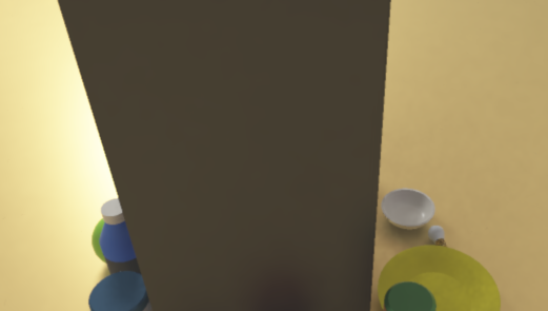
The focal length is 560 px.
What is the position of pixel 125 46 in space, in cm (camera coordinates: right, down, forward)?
(-10.7, -7.9, 41.9)

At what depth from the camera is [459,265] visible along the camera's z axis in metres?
0.742

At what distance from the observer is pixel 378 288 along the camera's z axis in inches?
28.19

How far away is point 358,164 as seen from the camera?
51.1cm

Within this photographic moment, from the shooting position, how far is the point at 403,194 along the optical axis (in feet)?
2.789

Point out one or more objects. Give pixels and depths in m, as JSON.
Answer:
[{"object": "bulb", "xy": [437, 235], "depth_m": 0.777}, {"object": "plate", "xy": [452, 291], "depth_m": 0.721}]

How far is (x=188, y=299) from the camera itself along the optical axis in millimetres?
604

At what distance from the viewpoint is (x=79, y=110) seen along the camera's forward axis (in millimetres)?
1118

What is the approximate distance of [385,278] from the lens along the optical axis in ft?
2.394

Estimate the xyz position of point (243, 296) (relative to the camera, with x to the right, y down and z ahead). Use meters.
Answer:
(-0.031, 0.149, 0.610)

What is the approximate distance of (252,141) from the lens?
0.483 metres
